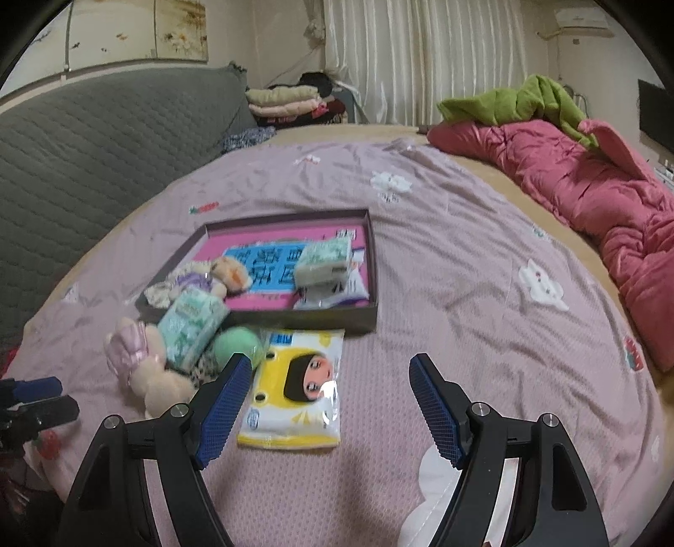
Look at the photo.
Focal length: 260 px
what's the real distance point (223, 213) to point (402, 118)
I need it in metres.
2.550 metres.
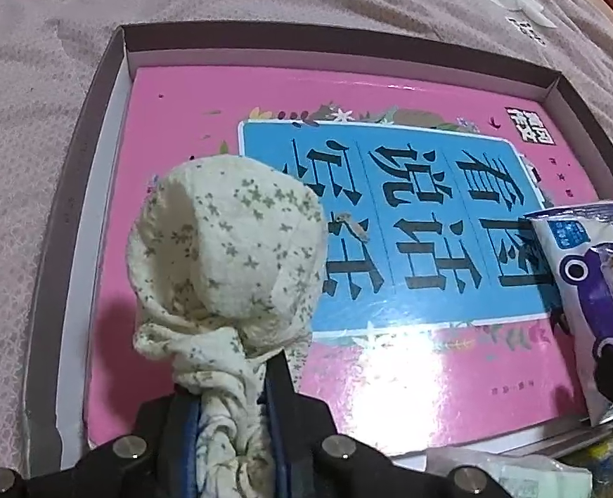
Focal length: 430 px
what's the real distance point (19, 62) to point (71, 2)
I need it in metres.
0.074 metres.
